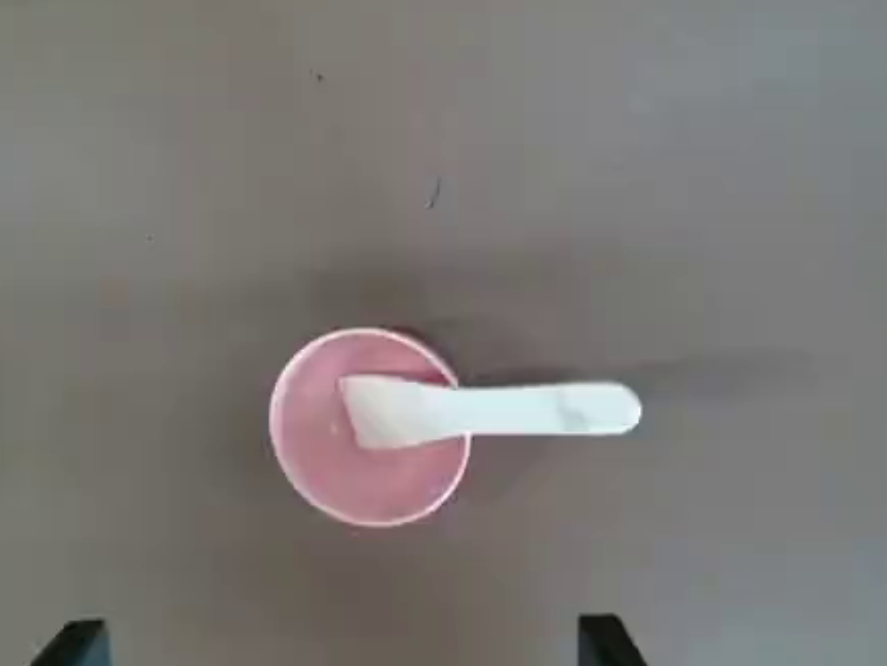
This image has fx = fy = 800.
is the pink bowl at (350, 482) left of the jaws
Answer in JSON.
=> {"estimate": true}
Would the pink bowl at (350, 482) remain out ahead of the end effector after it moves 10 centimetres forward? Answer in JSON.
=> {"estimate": true}
